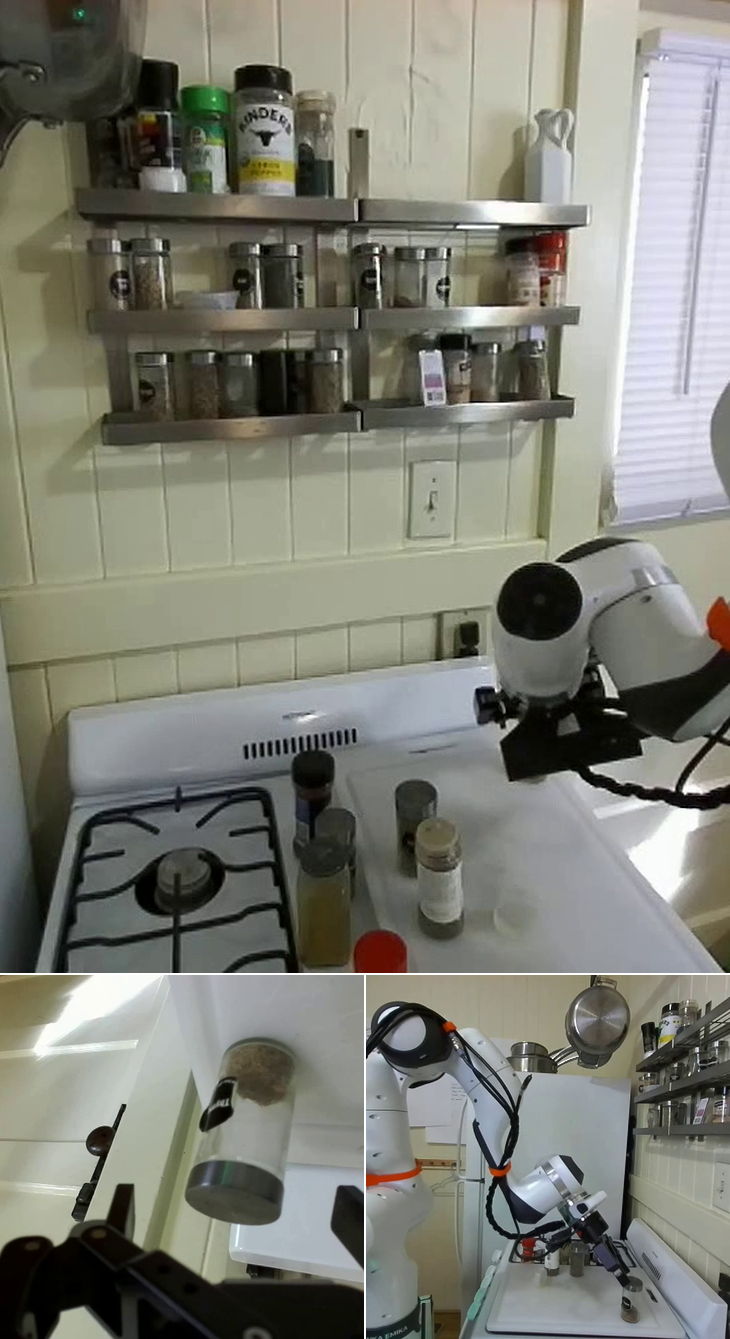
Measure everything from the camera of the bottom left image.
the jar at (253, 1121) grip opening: 1.8 inches
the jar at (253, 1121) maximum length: 3.9 inches
